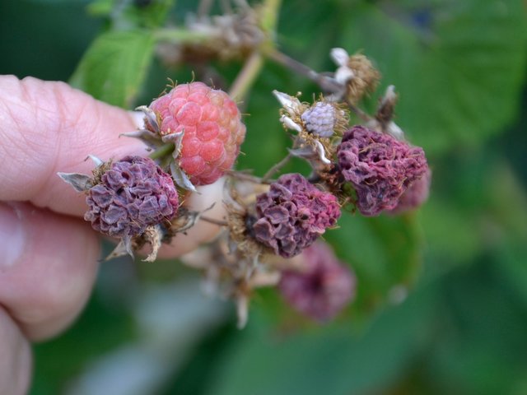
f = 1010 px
### What depth would a depth sensor at the camera report for the raspberry cluster at (263, 203)?
[A] 28.1 cm
[B] 92.0 cm
[C] 50.9 cm
[D] 15.5 cm
D

### Jaw opening for the ripe red raspberry at (202, 129)? I need it in cm.
1.5 cm

### open gripper how much for the dried purple berry at (131, 197)? I need it in cm.
1.4 cm

### If you measured straight from the ripe red raspberry at (202, 129) to the raspberry cluster at (263, 203) with a ruler, what would you get?
[A] 1.5 cm
[B] 2.9 cm
A

